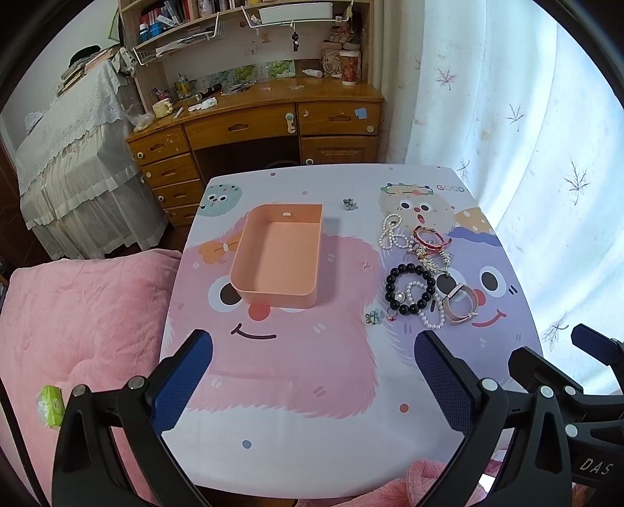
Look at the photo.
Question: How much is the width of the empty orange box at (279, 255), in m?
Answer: 0.139 metres

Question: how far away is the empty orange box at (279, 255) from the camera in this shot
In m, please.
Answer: 0.411 metres

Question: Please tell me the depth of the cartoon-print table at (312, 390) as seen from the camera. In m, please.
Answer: 0.286 metres

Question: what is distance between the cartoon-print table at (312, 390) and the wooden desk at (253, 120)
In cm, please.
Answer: 94.9 centimetres

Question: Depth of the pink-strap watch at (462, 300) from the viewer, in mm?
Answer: 341 millimetres

